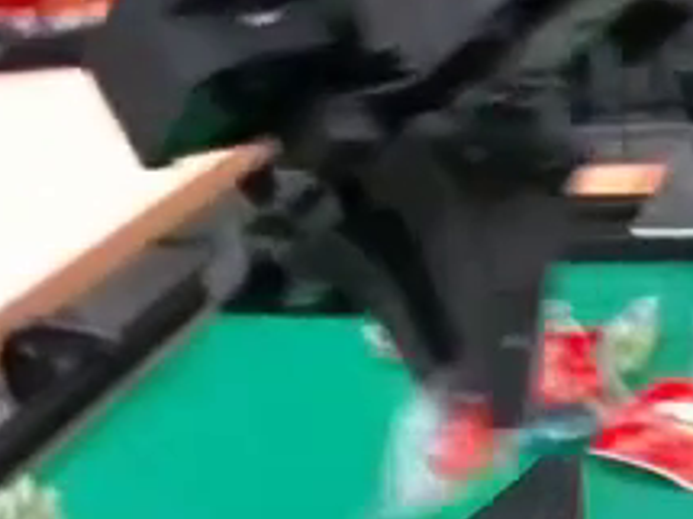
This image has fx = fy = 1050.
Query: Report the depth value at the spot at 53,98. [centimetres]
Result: 129.9
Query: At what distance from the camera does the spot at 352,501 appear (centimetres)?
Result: 49.1
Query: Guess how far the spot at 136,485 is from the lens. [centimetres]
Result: 55.1
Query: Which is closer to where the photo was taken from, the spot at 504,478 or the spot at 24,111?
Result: spot at 504,478
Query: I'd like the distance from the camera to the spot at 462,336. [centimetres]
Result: 27.5
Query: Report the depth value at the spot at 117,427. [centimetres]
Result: 61.3
